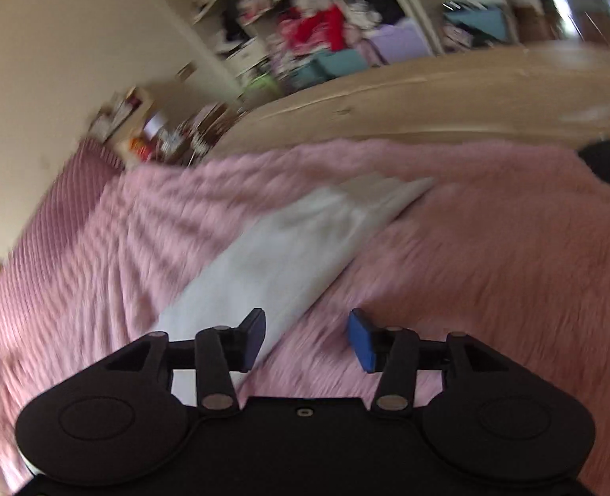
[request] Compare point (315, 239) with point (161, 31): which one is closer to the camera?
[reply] Point (315, 239) is nearer the lens.
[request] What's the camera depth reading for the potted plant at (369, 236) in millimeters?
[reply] I can't see the potted plant here.
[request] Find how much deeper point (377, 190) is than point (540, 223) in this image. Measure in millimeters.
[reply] Estimated 109 mm.
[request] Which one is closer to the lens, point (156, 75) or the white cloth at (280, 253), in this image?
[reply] The white cloth at (280, 253) is closer to the camera.
